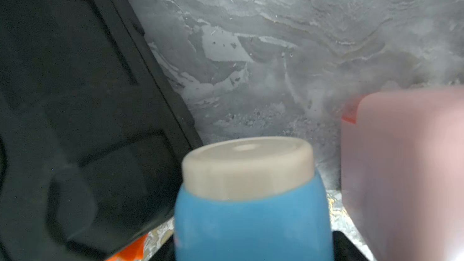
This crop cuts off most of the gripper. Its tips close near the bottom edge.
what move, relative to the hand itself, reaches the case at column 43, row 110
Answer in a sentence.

Shift 0.066 m to the left, 0.063 m up and 0.003 m back.

